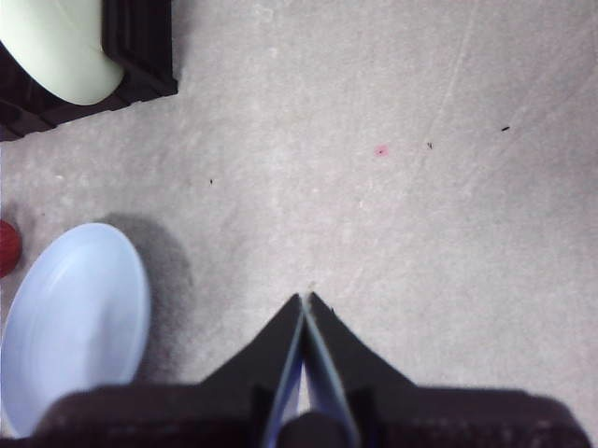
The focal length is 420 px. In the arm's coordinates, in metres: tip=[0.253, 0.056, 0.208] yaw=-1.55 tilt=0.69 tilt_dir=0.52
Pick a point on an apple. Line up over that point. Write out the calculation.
Apple: at (7, 246)
Spot straight below the gripper: (400, 312)
Offset right in the picture ≈ -0.403 m
Offset up in the picture ≈ 0.063 m
Picture right, in the arm's axes = (cos(yaw), sin(yaw)) = (cos(-1.55), sin(-1.55)) = (0.021, -1.000)
Picture up, in the arm's axes = (-sin(yaw), cos(yaw)) = (1.000, 0.021)
Move = offset right · picture right + offset up · picture up = -0.403 · (0.021, -1.000) + 0.063 · (1.000, 0.021) = (0.055, 0.404) m
Target = tip + move = (0.253, 0.056) + (0.055, 0.404) = (0.308, 0.460) m
Distance to move = √(0.055² + 0.404²) = 0.408 m
Lined up already (within 0.02 m)? 0.408 ≥ 0.02, so no
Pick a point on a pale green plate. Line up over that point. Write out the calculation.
Pale green plate: at (56, 48)
Spot straight below the gripper: (400, 312)
Offset right in the picture ≈ -0.221 m
Offset up in the picture ≈ 0.185 m
Picture right, in the arm's axes = (cos(yaw), sin(yaw)) = (cos(-1.55), sin(-1.55)) = (0.021, -1.000)
Picture up, in the arm's axes = (-sin(yaw), cos(yaw)) = (1.000, 0.021)
Move = offset right · picture right + offset up · picture up = -0.221 · (0.021, -1.000) + 0.185 · (1.000, 0.021) = (0.180, 0.225) m
Target = tip + move = (0.253, 0.056) + (0.180, 0.225) = (0.433, 0.281) m
Distance to move = √(0.180² + 0.225²) = 0.288 m
Lined up already (within 0.02 m)? 0.288 ≥ 0.02, so no
